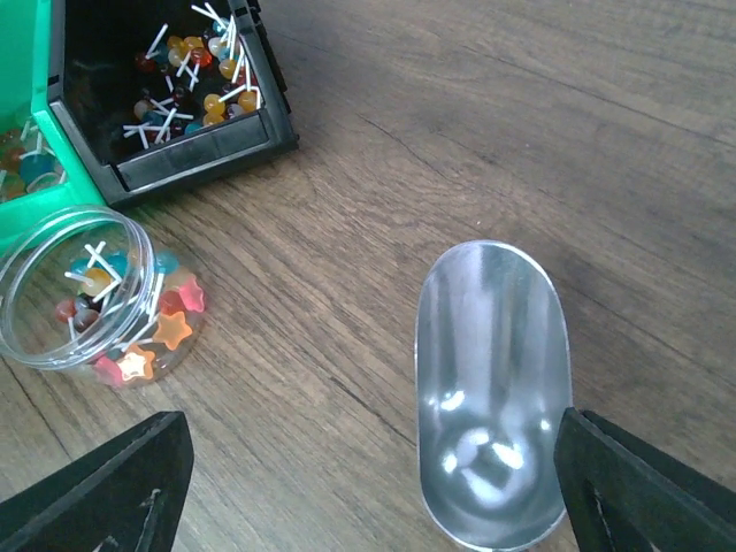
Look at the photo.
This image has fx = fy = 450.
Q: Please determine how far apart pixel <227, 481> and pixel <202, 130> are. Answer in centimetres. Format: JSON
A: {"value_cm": 19.2}
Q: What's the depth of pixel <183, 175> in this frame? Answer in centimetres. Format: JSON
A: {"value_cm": 26.7}
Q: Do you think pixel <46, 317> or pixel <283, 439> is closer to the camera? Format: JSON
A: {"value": "pixel <283, 439>"}
